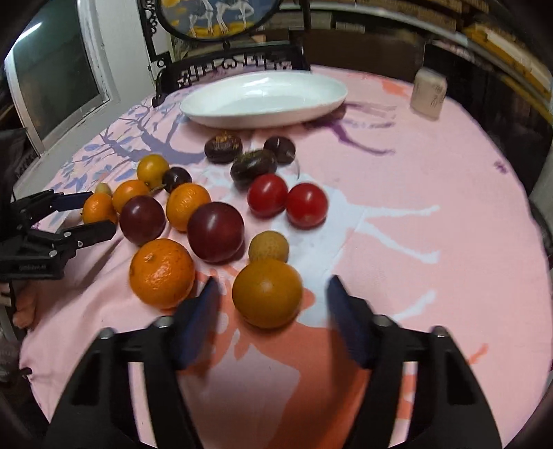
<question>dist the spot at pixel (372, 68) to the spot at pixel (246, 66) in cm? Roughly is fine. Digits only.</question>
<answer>78</answer>
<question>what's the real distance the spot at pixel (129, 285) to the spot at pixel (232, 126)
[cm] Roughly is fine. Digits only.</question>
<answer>19</answer>
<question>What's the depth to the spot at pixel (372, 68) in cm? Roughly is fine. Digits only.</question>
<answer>77</answer>
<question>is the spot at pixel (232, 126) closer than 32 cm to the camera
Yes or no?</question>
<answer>Yes</answer>
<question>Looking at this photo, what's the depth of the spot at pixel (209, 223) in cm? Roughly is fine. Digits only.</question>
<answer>12</answer>
